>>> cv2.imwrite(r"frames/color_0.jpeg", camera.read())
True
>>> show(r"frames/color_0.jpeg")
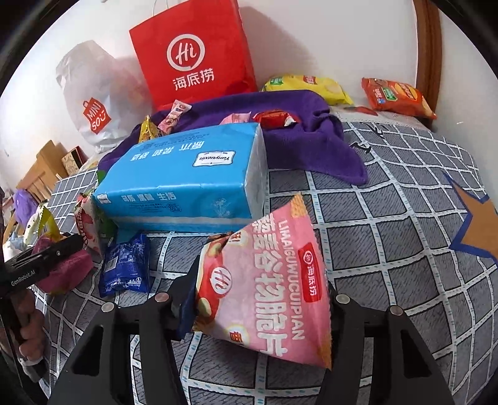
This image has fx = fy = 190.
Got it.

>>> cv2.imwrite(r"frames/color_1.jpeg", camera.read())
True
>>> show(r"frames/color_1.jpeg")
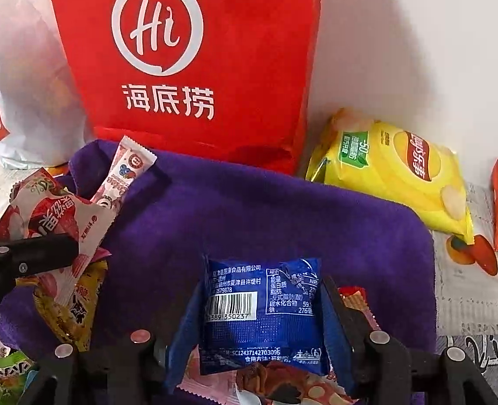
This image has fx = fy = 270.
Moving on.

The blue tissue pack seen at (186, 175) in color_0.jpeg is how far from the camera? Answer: ~11.7 cm.
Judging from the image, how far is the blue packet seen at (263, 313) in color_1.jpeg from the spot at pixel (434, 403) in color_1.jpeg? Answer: ~7.0 cm.
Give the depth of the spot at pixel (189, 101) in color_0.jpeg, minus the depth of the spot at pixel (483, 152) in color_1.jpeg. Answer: 9.9 cm.
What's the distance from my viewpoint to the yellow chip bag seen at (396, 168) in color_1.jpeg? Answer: ~22.1 cm.
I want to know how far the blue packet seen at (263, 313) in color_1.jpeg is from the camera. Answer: ~9.6 cm.
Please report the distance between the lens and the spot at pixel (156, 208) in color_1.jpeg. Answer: ~24.0 cm.
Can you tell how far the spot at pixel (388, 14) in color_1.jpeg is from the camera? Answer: ~18.5 cm.
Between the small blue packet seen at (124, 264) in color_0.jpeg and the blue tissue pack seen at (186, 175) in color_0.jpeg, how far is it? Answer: ~9.0 cm.
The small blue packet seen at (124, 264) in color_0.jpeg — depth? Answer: ~12.5 cm.
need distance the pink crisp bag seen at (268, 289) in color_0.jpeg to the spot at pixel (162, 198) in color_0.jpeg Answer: ~9.4 cm.
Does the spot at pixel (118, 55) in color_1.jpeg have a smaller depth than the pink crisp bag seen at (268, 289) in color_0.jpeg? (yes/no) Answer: No.
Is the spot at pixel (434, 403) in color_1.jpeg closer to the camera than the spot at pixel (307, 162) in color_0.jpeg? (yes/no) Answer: Yes.
